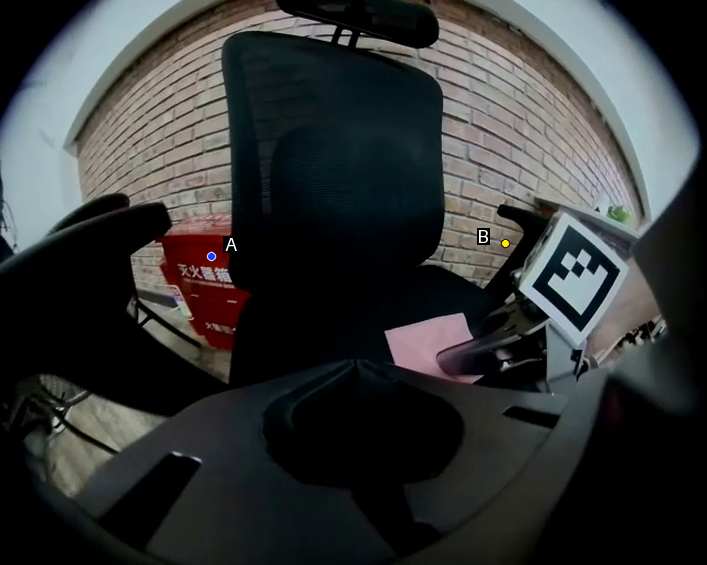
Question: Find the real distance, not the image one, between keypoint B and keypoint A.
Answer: 101.0 centimetres

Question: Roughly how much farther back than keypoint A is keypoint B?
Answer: 17.0 centimetres

